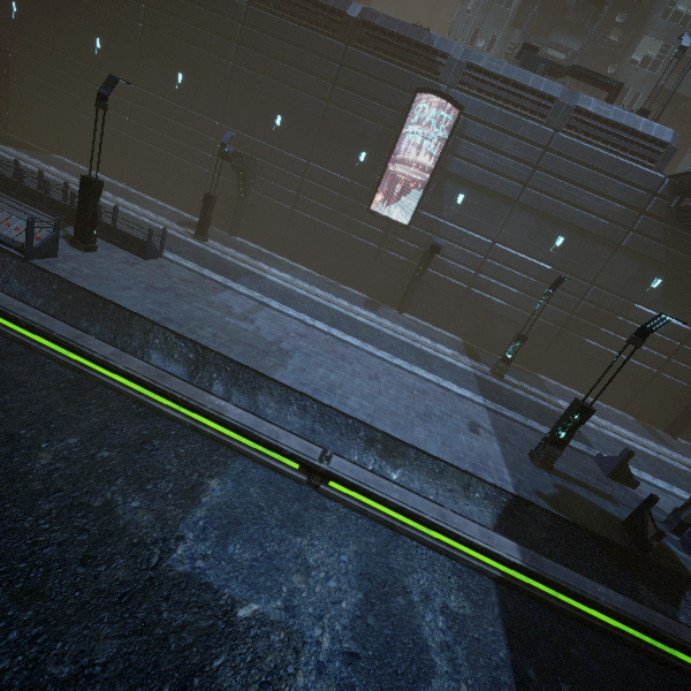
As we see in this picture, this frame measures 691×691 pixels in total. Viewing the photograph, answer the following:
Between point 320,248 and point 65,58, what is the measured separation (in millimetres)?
19887

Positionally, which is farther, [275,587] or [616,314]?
[616,314]

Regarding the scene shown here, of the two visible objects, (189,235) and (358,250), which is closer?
(189,235)

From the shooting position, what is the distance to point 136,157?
24263 millimetres

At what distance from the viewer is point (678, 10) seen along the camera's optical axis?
27884 millimetres

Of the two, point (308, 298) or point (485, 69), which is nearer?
point (308, 298)

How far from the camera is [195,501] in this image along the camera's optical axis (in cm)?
725

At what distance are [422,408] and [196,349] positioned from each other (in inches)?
294

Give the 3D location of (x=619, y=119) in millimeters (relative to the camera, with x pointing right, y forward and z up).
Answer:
(13910, 19332, 11532)

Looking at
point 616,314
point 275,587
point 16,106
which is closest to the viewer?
point 275,587

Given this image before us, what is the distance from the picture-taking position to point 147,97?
22.8m

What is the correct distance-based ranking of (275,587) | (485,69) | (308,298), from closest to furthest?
1. (275,587)
2. (308,298)
3. (485,69)

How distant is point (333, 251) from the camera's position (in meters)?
23.7

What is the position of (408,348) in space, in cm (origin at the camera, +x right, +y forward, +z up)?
(298, 1771, -14)

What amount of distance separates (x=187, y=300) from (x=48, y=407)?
19.0ft

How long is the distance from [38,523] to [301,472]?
494 cm

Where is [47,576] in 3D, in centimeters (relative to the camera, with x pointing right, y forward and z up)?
(-435, 522, -337)

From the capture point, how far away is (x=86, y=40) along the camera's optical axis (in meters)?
22.6

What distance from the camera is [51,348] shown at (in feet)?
30.1

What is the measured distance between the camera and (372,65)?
66.0ft

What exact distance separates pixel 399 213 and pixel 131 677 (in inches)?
870

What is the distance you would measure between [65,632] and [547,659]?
850 cm

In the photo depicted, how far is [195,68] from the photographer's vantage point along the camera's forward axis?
865 inches
